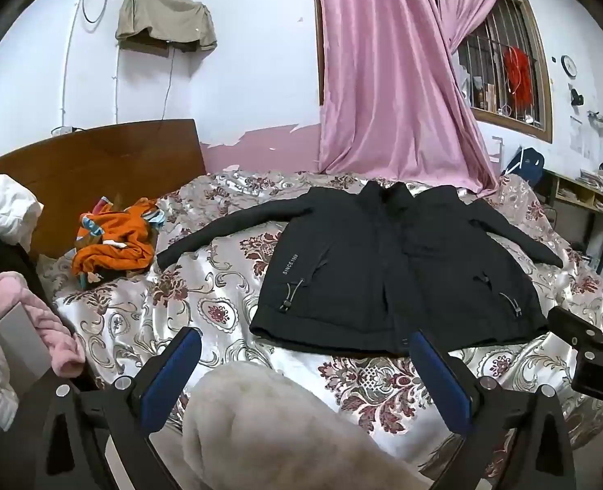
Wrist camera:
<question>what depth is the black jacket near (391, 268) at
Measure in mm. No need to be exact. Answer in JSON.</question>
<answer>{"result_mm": 388}</answer>
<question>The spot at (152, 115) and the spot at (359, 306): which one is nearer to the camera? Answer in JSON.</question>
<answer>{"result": "spot at (359, 306)"}</answer>
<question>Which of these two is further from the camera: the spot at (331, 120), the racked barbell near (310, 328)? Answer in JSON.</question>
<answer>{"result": null}</answer>
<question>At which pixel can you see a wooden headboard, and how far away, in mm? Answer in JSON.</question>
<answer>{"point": [106, 162], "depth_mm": 802}</answer>
